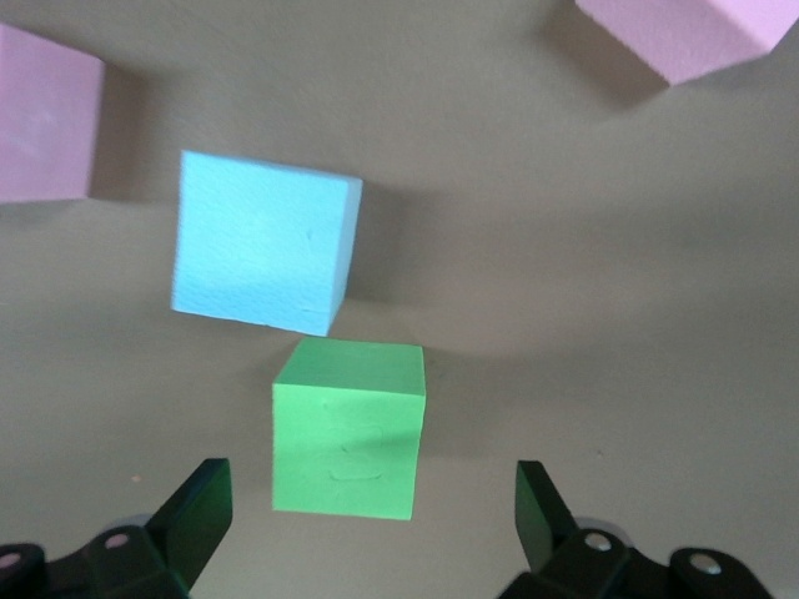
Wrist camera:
Relative to the green block seen at <347, 411>, how far left/right, up/down and forward/back is the blue block seen at <265, 230>, using the camera's directions?
(A) right by 2.8 cm / down by 7.0 cm / back by 1.8 cm (B) left by 2.8 cm / down by 7.0 cm / back by 1.8 cm (C) left by 2.8 cm / up by 7.0 cm / back by 1.8 cm (D) right by 2.8 cm / up by 7.0 cm / back by 1.8 cm
C
would the gripper's fingertips end up beyond the pink block seen at <51, 81> after going 9.3 cm forward?
(A) No (B) Yes
B
Which vertical direction in the frame gets the blue block seen at <265, 230> over to the pink block seen at <51, 81>?
(A) up (B) down
A
